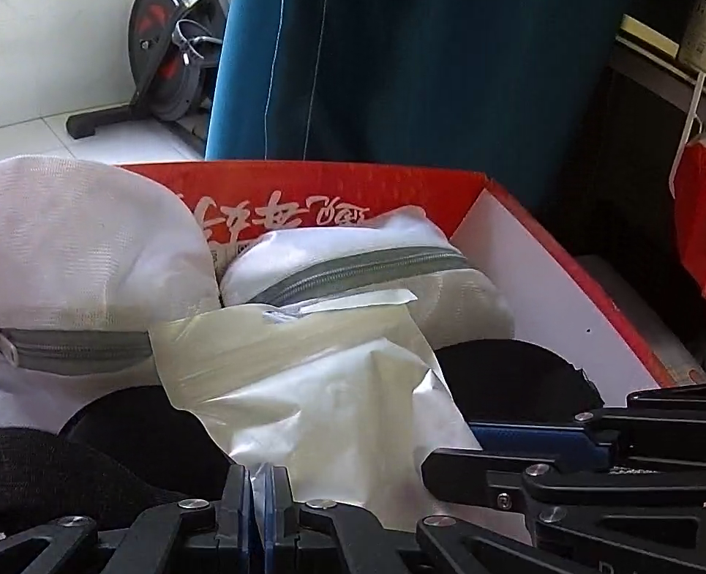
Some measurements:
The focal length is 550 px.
camera depth of point column 162, row 25: 134.6 cm
distance between point column 162, row 25 and point column 369, row 83: 126.3 cm
straight-line distance point column 276, row 451 to point column 76, row 331: 7.4 cm
nearest to cam (point column 68, row 378|point column 49, row 138): Point column 68, row 378
point column 276, row 451 depth from viewpoint: 16.3 cm
